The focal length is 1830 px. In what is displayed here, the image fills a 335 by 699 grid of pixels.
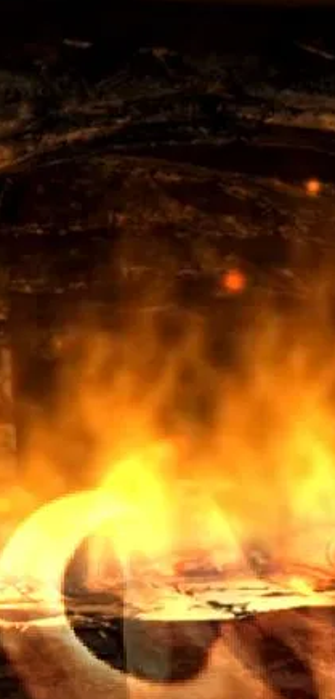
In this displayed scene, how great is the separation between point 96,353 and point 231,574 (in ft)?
1.60

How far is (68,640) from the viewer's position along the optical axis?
3.09 metres

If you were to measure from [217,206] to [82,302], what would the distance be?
329 mm

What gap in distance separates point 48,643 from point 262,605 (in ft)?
1.37

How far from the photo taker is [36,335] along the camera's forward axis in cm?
348

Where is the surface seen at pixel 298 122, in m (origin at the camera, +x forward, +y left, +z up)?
(2.55, -0.18, 0.32)

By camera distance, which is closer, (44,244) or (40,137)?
(40,137)

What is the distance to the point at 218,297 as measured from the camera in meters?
3.52

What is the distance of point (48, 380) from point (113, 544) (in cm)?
33

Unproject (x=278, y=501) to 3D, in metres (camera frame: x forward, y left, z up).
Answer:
(3.60, -0.22, -0.30)

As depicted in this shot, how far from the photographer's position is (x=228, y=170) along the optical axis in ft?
10.1

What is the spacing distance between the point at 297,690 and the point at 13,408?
0.90 m

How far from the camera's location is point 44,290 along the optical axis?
11.3ft

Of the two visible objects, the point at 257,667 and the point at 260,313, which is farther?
the point at 260,313

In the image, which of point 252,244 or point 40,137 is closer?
point 40,137

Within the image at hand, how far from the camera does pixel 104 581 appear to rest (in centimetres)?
341

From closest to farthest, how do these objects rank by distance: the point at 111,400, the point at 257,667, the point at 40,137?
the point at 40,137
the point at 257,667
the point at 111,400

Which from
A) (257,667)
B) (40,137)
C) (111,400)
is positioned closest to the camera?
(40,137)

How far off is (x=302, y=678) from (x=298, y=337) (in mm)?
814

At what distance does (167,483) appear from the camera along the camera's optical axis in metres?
3.53

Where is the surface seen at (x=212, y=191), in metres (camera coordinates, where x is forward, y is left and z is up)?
(3.32, -0.08, 0.29)

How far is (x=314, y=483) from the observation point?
11.8 ft

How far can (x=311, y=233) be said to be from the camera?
342cm
